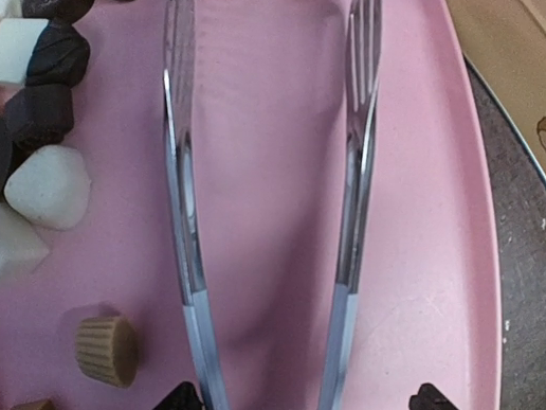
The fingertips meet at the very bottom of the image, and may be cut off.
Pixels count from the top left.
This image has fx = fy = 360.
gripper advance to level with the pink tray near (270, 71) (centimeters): 7.2
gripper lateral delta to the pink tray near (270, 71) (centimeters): 1.4 left
